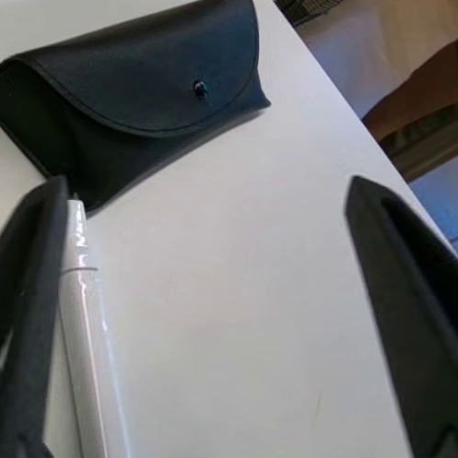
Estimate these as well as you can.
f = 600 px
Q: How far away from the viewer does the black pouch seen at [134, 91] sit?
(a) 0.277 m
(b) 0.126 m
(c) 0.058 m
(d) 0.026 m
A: a
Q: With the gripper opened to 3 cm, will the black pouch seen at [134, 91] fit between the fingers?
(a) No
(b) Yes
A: a
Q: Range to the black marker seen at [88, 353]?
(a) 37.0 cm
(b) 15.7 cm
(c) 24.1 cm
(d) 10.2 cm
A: c
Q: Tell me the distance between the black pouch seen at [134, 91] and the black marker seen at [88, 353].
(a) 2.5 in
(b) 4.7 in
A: b
